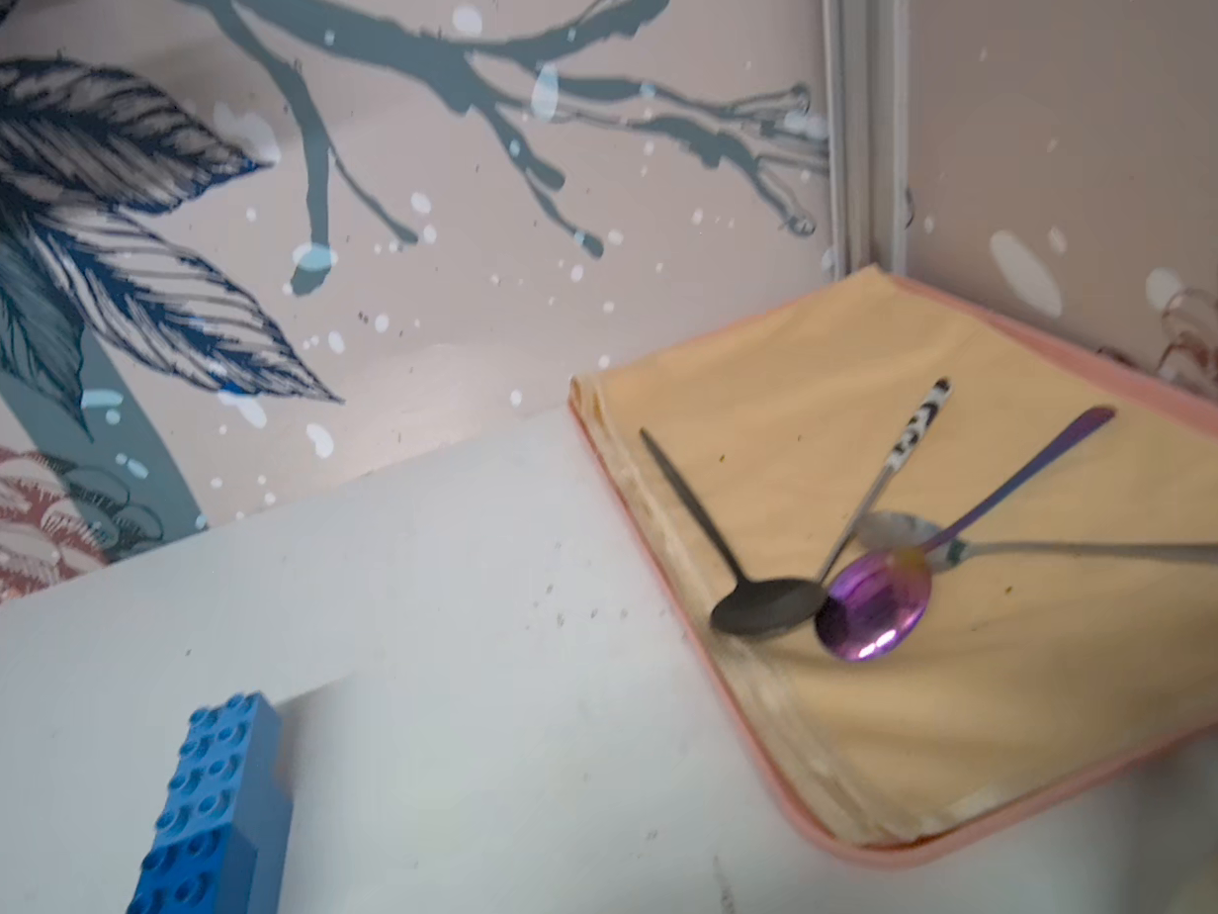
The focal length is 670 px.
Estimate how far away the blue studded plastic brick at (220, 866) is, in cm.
21.8
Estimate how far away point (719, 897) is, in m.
0.205
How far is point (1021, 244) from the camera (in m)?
0.386
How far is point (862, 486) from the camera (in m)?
0.294
